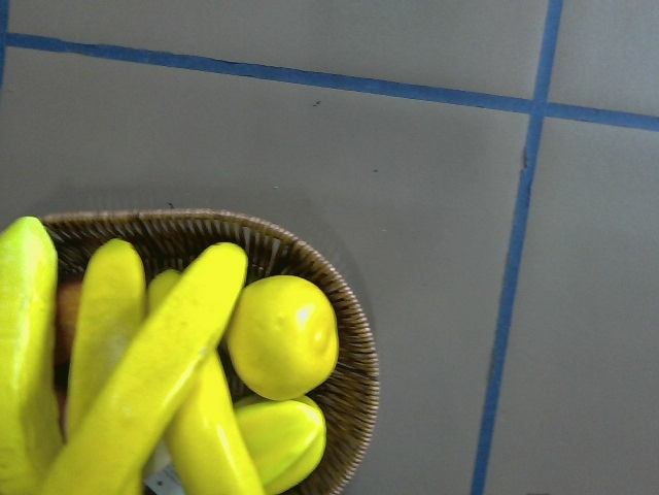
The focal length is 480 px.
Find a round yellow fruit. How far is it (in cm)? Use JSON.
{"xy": [282, 335], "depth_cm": 28.5}
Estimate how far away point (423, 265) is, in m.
0.358
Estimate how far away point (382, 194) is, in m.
0.355
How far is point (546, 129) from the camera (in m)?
0.348
